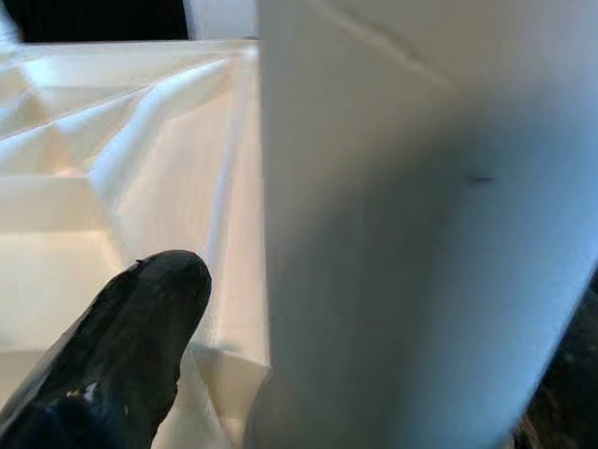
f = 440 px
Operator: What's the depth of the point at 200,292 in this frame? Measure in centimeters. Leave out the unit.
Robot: 8.5
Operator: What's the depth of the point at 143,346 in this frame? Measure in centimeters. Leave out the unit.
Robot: 6.5
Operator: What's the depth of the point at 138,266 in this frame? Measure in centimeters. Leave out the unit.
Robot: 8.0
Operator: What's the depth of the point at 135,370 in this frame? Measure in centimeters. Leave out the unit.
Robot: 6.2
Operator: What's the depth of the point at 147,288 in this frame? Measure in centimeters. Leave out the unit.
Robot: 7.3
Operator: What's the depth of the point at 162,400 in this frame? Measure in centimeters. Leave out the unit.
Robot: 6.8
